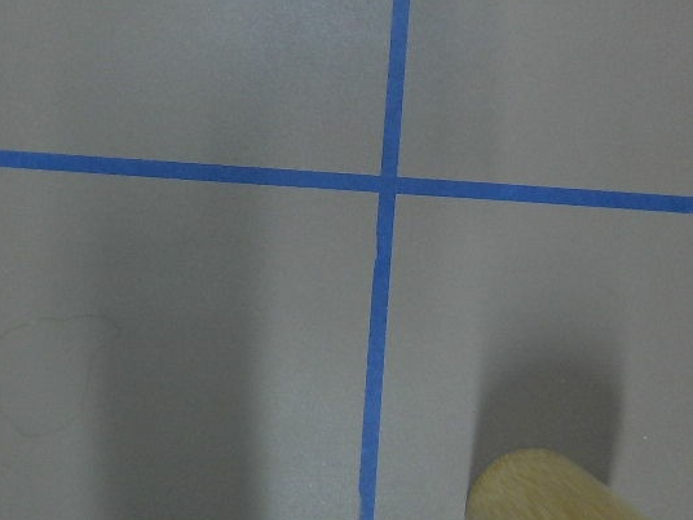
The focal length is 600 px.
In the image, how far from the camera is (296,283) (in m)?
0.352

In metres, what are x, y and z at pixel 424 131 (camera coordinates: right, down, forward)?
(0.046, -0.076, 0.354)

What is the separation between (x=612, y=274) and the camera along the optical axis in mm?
361

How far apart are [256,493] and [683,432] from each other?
255mm

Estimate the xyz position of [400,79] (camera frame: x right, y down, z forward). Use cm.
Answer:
(3.2, -10.7, 35.3)

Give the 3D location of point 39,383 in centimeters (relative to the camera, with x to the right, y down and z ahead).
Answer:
(-18.1, 7.3, 34.7)

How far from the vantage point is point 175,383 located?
13.78 inches

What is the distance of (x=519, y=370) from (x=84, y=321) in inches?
10.15

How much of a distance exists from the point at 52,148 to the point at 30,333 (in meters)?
0.110

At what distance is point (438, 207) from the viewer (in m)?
0.355

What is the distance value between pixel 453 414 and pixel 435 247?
99 mm

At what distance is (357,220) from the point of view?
13.91 inches

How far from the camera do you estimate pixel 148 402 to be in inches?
13.76

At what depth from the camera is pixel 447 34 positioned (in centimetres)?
35.3

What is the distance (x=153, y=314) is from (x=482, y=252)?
19.8 cm

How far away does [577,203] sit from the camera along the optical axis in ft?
1.177

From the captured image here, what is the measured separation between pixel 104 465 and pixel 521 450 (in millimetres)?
246

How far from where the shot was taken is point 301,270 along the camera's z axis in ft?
1.156
